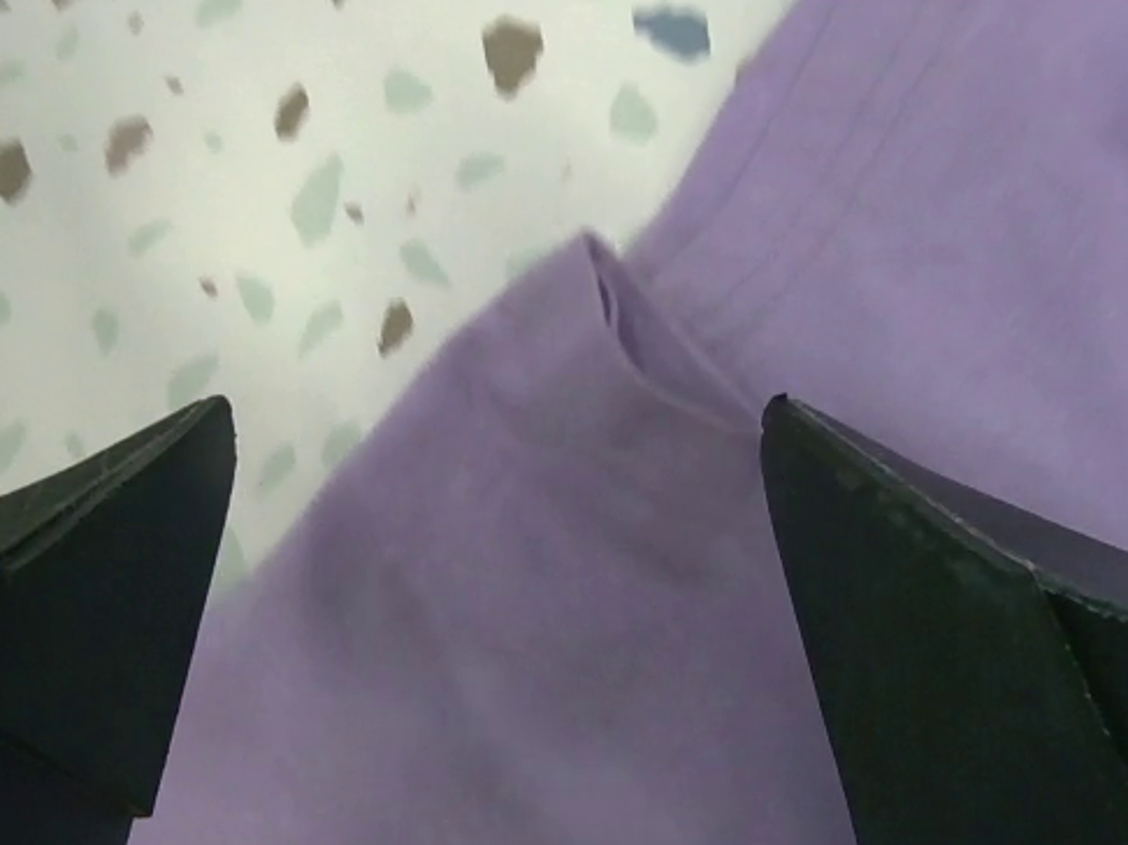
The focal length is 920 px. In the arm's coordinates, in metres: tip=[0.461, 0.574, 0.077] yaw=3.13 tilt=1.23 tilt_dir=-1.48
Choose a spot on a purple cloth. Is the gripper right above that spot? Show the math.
Purple cloth: pixel (941, 228)
Going straight down, the gripper lands at: (548, 464)
Gap right in the picture: about 0.081 m
Gap up in the picture: about 0.043 m
Picture right, in the arm's axes = (cos(yaw), sin(yaw)) = (cos(3.13), sin(3.13)) = (-1.000, 0.012)
Picture up, in the arm's axes = (-sin(yaw), cos(yaw)) = (-0.012, -1.000)
Move = gap right * picture right + gap up * picture up = 0.081 * (-1.000, 0.012) + 0.043 * (-0.012, -1.000) = (-0.082, -0.042) m
New position = tip + move = (0.461, 0.574) + (-0.082, -0.042) = (0.379, 0.532) m
Length of the move = sqrt((-0.082)^2 + (-0.042)^2) = 0.092 m
Lined up (within 0.02 m)? 0.092 >= 0.02, so no
